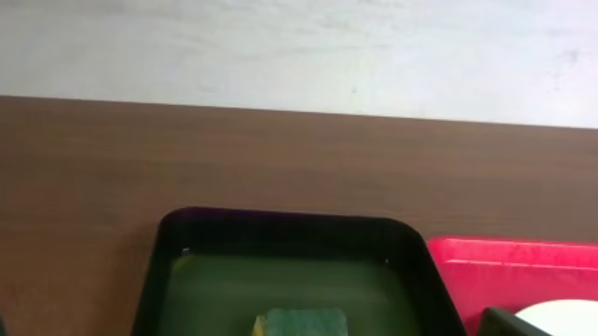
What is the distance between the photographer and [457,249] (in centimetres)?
39.2

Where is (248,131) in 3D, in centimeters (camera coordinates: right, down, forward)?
(-6.2, -4.3, 56.1)

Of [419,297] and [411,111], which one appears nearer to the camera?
[419,297]

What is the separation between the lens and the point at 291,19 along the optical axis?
0.566 m

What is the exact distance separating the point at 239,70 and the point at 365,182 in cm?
22.1

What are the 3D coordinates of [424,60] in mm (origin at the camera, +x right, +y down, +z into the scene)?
(154, -134, 610)

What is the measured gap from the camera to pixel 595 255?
408 millimetres

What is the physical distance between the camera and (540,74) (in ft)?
2.085

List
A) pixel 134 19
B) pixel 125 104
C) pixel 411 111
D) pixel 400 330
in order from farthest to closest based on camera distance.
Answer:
pixel 411 111
pixel 125 104
pixel 134 19
pixel 400 330

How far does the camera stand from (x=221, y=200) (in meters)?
0.430

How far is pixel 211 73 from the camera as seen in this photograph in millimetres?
587

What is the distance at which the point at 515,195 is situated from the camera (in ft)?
1.653

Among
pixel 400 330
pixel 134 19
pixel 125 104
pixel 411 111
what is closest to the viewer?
pixel 400 330

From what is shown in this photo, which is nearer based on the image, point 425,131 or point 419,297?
point 419,297

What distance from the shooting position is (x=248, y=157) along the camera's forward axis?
504 millimetres

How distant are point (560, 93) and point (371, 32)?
269mm

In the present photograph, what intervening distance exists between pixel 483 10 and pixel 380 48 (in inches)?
4.95

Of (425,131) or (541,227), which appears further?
(425,131)

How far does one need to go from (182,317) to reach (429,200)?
0.274 m

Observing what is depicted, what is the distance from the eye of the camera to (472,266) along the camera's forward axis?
0.389 metres

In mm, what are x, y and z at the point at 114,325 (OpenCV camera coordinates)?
(-120, 102, 293)

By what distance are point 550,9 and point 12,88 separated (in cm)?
66.9

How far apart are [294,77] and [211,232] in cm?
30.3
